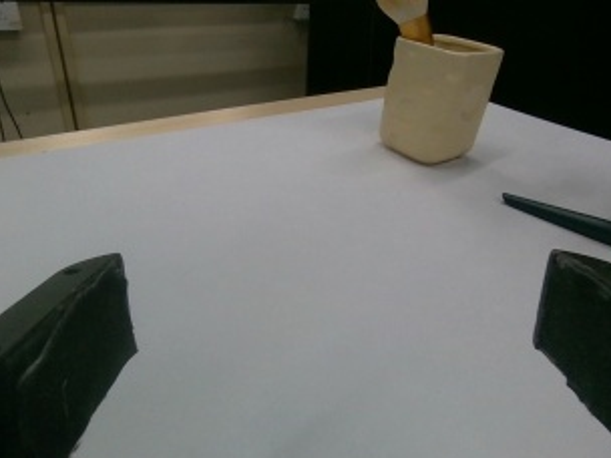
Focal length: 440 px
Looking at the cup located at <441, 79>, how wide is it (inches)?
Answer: 3.8 inches
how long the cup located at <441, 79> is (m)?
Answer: 0.137 meters
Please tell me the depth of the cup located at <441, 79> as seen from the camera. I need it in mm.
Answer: 391 millimeters
